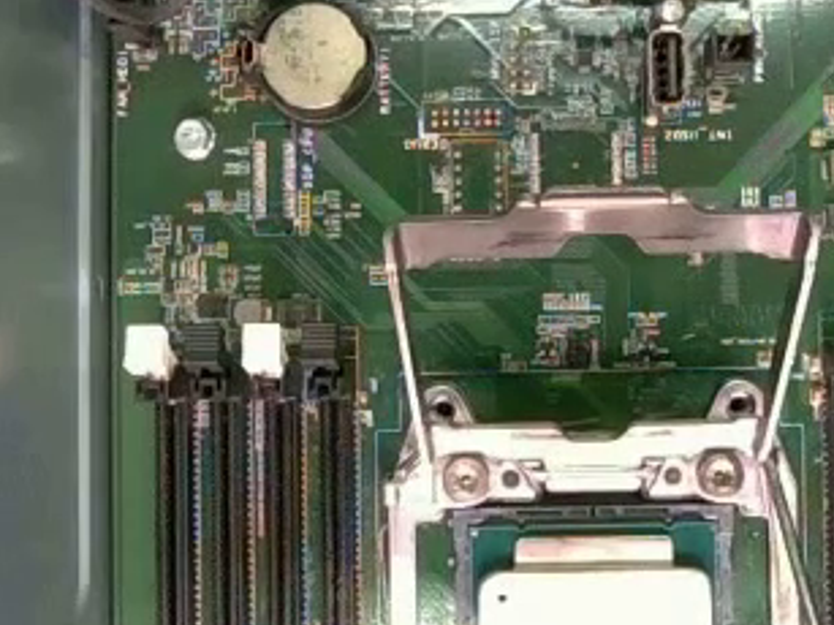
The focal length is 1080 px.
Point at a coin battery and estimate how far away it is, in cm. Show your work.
Location: (313, 58)
Edges: (274, 19), (359, 104)
Size in pixels = √((359 − 274)² + (104 − 19)²) = 120 px
True size ≈ 2.3 cm
Distance from the camera = focal length × true size / size in pixels = 1080 × 2.3 / 120 = 20.7 cm
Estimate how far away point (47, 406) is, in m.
0.185
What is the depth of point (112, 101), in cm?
20.5
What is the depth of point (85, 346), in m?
0.197
